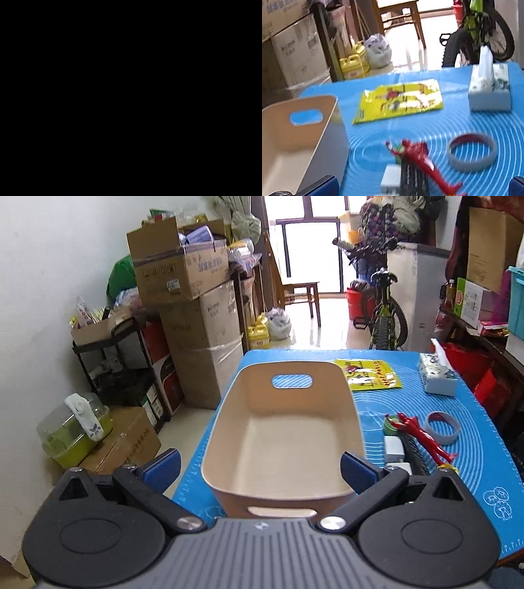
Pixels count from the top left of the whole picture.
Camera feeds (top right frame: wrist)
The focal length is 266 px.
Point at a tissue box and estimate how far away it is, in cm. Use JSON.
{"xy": [489, 89], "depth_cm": 54.8}
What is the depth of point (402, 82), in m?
0.754
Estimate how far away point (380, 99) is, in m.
0.671
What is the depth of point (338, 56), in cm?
170.8
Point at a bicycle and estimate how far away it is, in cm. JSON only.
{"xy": [475, 21], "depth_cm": 116.0}
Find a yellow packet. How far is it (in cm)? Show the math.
Location: (401, 99)
Edge pixels: (358, 106), (441, 92)
Apparent span = √((441 − 358)² + (106 − 92)²) = 84 px
Real span ≈ 21.1 cm
Distance from the camera = focal length × real span / apparent span = 266 × 21.1 / 84 = 66.8 cm
